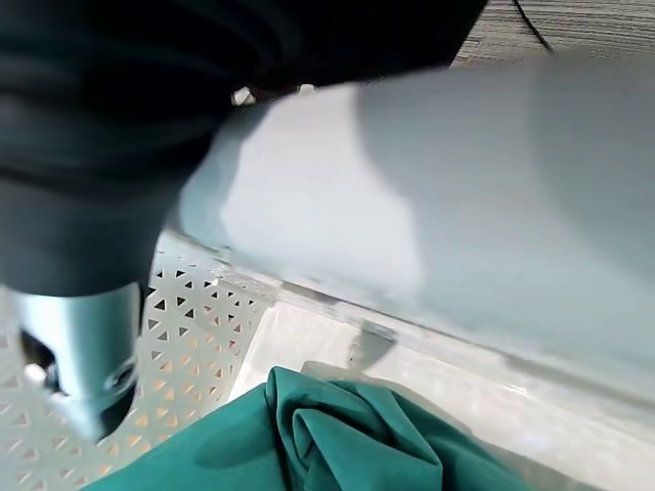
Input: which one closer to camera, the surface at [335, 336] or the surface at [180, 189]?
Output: Looks like the surface at [180, 189].
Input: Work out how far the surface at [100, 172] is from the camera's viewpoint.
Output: 0.069 m, roughly.
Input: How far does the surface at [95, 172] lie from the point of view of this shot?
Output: Around 0.068 m.
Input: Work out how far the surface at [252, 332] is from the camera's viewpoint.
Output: The surface at [252, 332] sits about 0.295 m away.
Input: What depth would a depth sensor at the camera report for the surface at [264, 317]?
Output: Looks like 0.306 m.
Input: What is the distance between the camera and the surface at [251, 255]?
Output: Roughly 0.106 m from the viewpoint.
